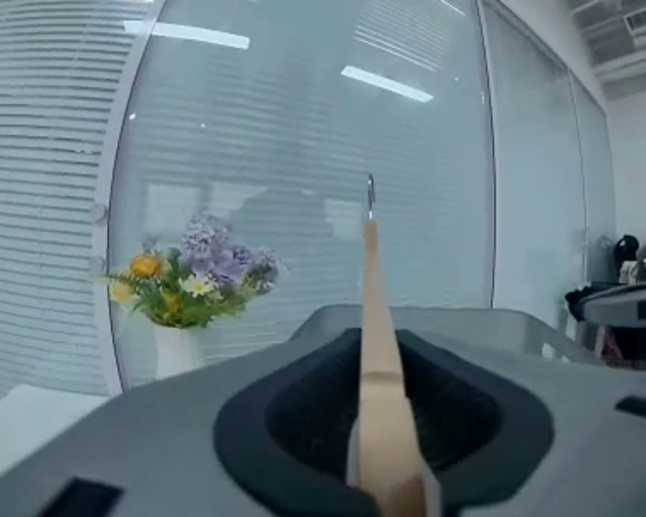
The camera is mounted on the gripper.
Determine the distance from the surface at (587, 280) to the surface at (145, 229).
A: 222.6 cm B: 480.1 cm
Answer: A
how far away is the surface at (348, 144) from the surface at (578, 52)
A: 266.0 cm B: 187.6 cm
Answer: A
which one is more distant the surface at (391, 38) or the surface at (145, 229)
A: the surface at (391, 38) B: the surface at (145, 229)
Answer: A
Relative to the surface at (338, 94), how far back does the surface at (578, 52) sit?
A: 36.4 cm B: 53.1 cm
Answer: B
